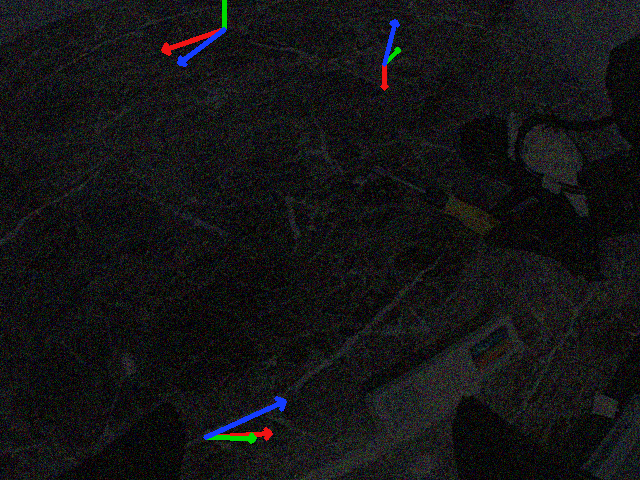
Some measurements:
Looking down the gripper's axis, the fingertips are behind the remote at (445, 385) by 0.105 metres.
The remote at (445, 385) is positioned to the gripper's right.
